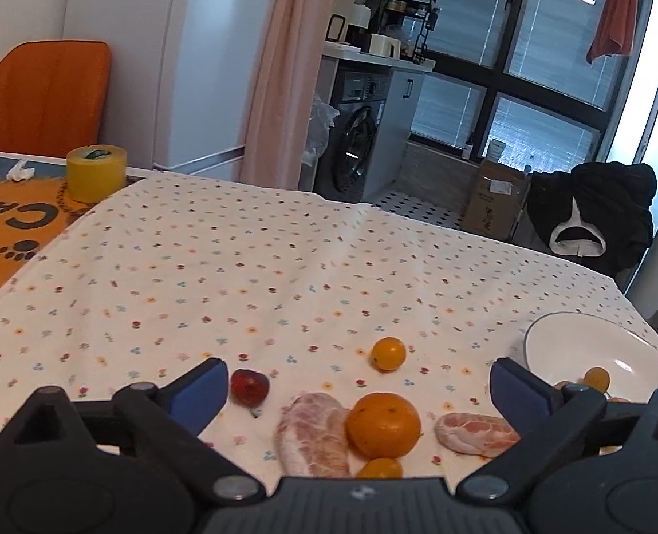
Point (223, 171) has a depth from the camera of 1190mm.
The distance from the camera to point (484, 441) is 245mm.
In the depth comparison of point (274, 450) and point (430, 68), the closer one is point (274, 450).
